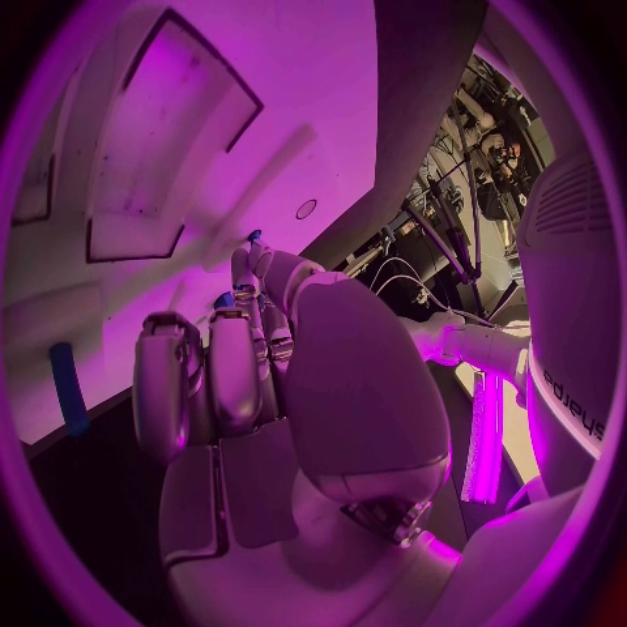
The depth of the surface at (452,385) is 167.9 cm.
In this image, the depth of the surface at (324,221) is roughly 20.5 cm.
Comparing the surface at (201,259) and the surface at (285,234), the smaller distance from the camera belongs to the surface at (201,259).
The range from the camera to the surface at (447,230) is 55.8 cm.
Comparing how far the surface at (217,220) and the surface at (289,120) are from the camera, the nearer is the surface at (289,120).
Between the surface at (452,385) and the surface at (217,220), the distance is 254.6 cm.
